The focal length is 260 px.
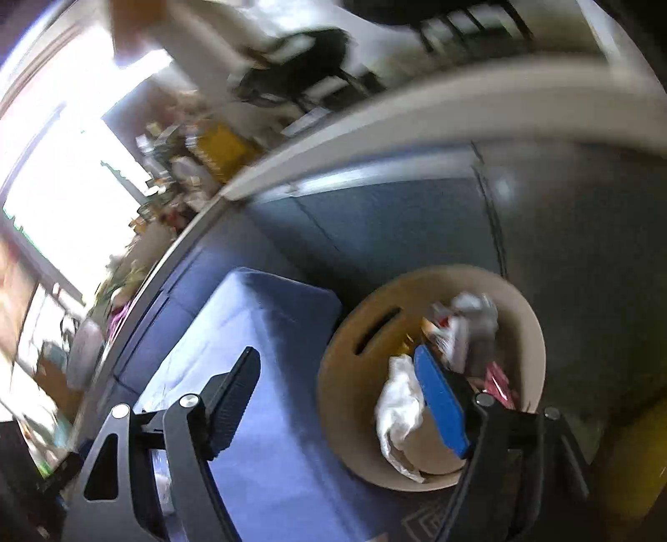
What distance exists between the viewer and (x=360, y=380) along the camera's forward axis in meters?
0.272

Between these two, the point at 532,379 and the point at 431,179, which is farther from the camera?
the point at 431,179

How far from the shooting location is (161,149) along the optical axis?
81.5 centimetres

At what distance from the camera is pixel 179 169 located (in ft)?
2.817

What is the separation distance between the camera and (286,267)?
35.62 inches

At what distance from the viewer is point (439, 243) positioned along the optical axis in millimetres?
319

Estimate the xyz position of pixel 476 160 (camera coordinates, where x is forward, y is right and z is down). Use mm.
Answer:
(186, 128, -111)

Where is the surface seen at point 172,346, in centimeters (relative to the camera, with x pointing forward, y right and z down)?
(70.8, -54.1, 20.8)

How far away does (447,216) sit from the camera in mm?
270

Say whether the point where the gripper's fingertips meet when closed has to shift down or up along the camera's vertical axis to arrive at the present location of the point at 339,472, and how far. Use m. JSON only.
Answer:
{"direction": "down", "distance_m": 0.100}

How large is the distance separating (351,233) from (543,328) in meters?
0.366

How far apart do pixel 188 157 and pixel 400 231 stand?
97.6 centimetres

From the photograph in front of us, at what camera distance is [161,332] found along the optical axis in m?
0.679

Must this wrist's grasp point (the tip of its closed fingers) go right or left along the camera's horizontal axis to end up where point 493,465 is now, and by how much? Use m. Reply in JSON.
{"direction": "right", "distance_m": 0.038}

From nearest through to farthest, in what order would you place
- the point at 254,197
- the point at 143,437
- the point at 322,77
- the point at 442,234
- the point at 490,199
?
the point at 143,437, the point at 490,199, the point at 442,234, the point at 322,77, the point at 254,197

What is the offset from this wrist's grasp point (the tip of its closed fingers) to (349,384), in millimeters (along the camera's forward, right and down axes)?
(135, 15, 73)

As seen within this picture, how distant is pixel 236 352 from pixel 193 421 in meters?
0.251

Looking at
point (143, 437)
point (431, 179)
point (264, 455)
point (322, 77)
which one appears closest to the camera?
point (143, 437)

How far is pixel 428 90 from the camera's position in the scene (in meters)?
0.174

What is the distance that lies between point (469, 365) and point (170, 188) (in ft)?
3.864

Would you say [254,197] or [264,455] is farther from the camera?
[254,197]

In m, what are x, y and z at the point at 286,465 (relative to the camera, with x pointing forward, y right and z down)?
(0.164, -0.039, 0.146)

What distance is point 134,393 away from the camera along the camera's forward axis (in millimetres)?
626

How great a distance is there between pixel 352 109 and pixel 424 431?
1.301 feet

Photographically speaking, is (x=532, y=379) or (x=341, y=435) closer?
(x=532, y=379)

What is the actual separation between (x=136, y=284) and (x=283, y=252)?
0.727 metres

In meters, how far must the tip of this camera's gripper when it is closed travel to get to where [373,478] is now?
0.119
